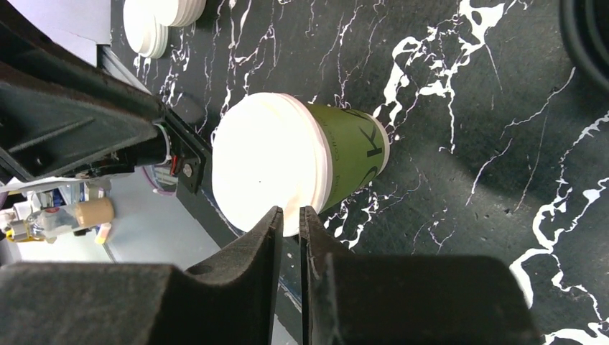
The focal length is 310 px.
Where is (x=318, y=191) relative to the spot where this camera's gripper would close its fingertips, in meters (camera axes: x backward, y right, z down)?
(-0.017, 0.015, -0.009)

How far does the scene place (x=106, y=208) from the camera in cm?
76.4

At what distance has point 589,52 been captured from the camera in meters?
0.09

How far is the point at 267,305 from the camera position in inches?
4.27

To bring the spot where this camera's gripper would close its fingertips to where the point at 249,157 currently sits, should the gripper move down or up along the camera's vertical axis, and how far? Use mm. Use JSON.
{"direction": "up", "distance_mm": 28}

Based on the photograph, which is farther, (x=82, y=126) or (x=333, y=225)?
(x=333, y=225)

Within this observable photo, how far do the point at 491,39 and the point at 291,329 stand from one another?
36.0cm

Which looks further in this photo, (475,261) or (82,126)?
(82,126)

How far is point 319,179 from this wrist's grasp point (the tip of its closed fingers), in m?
0.03

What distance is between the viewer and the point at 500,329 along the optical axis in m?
0.03

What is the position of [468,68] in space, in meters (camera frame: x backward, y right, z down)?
(-0.207, 0.110, -0.072)

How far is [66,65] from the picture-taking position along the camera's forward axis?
195 mm

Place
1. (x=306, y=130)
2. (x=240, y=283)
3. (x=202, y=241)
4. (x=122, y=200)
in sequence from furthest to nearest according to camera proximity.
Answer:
(x=122, y=200) → (x=202, y=241) → (x=306, y=130) → (x=240, y=283)

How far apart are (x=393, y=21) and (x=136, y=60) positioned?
47.6 cm

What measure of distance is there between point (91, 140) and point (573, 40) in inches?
9.52

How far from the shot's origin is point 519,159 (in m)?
0.20

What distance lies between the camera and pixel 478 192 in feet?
0.71

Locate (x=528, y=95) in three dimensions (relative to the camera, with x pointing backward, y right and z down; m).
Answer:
(-0.188, 0.137, -0.049)

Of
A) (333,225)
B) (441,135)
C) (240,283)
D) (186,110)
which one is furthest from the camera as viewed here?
(186,110)

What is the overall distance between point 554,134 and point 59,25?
749mm

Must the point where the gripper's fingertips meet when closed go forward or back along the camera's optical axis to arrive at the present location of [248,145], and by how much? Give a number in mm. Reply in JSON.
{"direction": "forward", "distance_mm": 31}

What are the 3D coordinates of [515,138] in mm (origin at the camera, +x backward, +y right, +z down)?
(-197, 134, -24)

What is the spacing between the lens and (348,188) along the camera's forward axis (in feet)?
0.67

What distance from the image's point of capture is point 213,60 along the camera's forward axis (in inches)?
15.33

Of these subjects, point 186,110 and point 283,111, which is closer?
point 283,111

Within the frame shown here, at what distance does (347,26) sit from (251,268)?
0.784 ft

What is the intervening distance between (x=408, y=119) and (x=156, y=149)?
381mm
